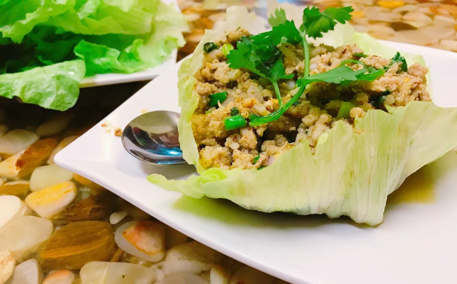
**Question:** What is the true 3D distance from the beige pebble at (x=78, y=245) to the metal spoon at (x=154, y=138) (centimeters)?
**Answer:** Approximately 6.0 cm.

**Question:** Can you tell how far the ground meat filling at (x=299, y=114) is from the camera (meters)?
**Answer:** It's 0.206 m away.

